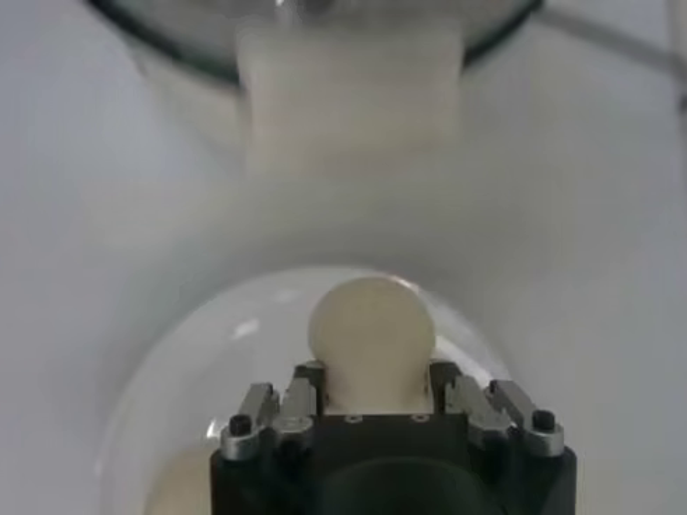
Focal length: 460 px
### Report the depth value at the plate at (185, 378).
33.0 cm

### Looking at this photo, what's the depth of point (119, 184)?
34.9 cm

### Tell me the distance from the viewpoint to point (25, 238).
33.9 cm

